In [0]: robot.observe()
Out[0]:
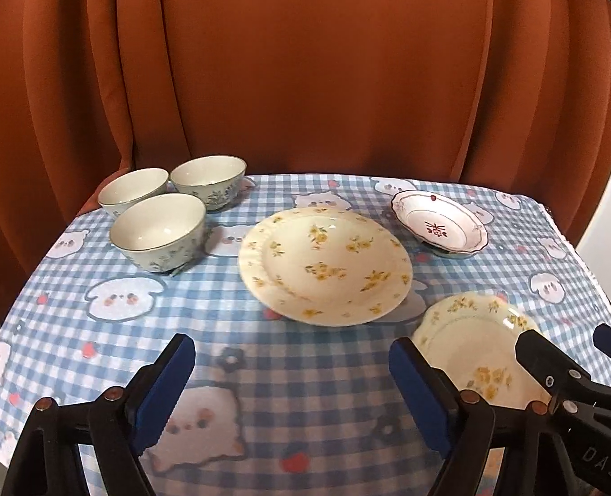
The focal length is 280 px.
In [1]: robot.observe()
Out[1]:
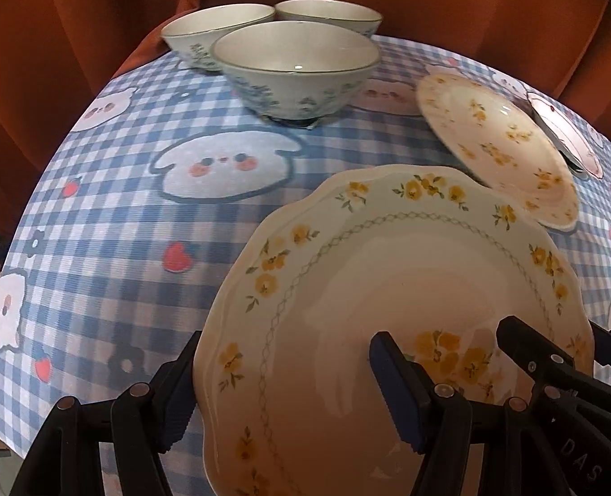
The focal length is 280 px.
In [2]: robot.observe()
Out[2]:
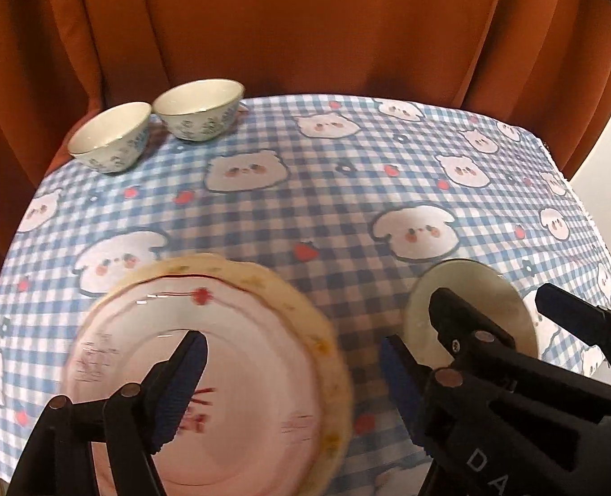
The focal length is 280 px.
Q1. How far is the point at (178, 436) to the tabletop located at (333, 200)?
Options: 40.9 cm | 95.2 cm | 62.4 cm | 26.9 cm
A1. 26.9 cm

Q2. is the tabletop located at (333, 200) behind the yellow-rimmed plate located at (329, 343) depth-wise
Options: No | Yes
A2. Yes

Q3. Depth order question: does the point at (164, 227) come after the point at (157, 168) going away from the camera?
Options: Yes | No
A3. No

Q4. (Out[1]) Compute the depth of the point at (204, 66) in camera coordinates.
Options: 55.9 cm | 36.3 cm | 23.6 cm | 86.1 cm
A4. 23.6 cm

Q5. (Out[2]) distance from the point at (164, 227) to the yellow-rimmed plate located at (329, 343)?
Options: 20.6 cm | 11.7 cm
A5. 20.6 cm

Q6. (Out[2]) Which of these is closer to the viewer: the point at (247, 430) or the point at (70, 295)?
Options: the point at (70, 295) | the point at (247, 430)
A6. the point at (247, 430)

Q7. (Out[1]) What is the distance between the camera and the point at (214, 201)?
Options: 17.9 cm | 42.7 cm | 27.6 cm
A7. 17.9 cm

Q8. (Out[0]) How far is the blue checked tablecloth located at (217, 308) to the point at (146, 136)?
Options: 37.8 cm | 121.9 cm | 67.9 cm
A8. 37.8 cm

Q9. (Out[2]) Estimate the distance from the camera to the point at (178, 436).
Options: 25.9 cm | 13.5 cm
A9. 13.5 cm

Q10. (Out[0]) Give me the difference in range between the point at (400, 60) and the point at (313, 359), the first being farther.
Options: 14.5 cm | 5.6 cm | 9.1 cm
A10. 14.5 cm

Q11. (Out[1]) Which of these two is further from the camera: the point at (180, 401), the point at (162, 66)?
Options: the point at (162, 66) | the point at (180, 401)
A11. the point at (162, 66)

